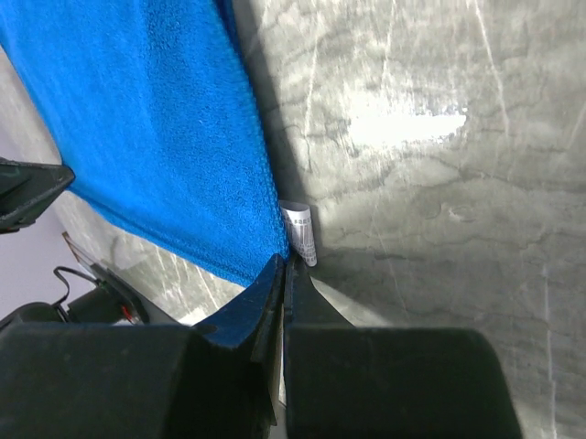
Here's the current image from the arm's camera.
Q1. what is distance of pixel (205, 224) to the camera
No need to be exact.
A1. About 0.19 metres.

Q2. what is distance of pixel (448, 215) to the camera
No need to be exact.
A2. About 0.09 metres.

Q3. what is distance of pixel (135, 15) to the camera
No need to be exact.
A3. About 0.14 metres.

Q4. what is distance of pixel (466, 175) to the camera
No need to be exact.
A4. About 0.08 metres.

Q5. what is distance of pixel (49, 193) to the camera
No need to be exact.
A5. About 0.35 metres.

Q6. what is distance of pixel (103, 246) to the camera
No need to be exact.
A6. About 0.48 metres.

